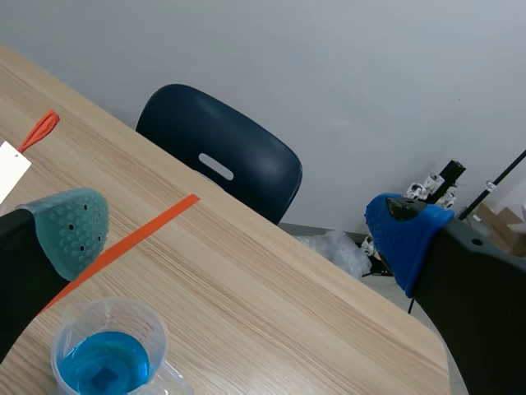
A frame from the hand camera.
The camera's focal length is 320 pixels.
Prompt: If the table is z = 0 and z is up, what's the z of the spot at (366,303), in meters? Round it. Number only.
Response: 0.00

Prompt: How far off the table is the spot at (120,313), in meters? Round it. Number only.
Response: 0.07

